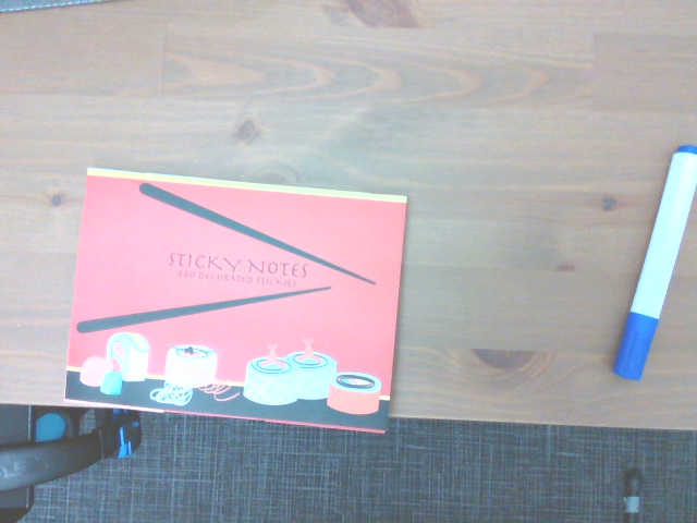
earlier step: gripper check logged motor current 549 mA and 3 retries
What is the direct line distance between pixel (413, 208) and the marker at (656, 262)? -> 13.1 cm.
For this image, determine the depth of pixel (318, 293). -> 36.1 cm.
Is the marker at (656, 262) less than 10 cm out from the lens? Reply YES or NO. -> NO.
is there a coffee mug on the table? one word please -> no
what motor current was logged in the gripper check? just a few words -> it was 549 mA
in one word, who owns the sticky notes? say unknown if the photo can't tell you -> unknown
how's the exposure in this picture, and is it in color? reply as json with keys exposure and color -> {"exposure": "bright, washed out", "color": true}
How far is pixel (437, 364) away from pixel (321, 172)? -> 12.4 cm.
